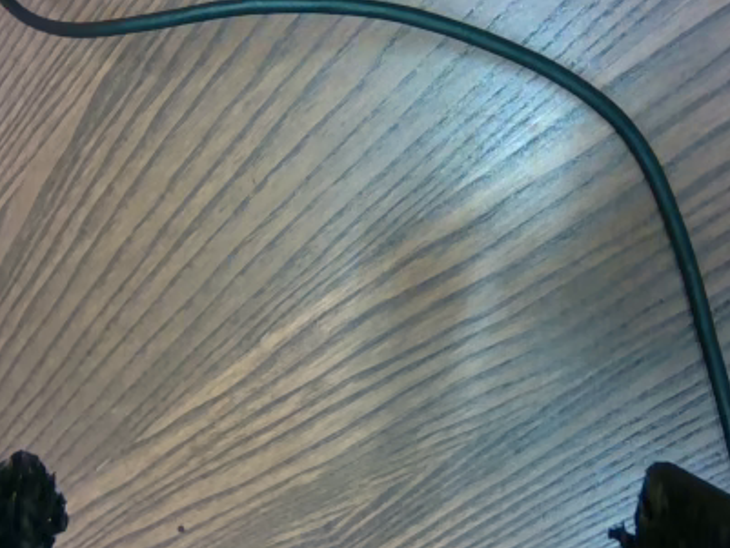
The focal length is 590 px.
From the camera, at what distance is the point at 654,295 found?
17.4 cm

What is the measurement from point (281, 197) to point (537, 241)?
0.292 ft

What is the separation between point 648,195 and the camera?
16.9 centimetres

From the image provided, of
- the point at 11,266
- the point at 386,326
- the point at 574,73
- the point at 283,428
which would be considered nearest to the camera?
the point at 574,73

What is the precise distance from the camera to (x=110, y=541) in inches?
10.97

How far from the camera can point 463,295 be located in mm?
194

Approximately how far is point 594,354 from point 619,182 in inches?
2.06

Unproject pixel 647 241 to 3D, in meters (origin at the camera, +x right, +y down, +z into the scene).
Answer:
(0.081, -0.009, 0.171)

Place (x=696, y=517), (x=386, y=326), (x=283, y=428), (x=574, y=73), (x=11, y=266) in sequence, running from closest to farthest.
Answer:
(x=696, y=517) < (x=574, y=73) < (x=386, y=326) < (x=283, y=428) < (x=11, y=266)

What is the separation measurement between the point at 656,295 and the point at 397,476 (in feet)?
0.355

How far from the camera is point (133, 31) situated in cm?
21.6

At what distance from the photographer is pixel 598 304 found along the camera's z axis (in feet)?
0.589

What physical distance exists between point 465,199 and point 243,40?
0.310 feet

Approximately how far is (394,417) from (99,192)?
0.148 m

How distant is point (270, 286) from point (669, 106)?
14.0 cm

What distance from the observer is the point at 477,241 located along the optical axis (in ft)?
0.618

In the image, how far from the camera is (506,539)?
206 millimetres

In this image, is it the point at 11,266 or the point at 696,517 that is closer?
the point at 696,517

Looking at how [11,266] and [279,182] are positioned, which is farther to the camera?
[11,266]

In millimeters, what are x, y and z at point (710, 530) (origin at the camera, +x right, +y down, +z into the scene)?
(46, 34, 78)

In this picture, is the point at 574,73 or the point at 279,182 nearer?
the point at 574,73

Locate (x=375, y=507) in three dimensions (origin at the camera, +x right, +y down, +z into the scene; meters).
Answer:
(0.004, 0.088, 0.222)

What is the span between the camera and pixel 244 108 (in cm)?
20.7
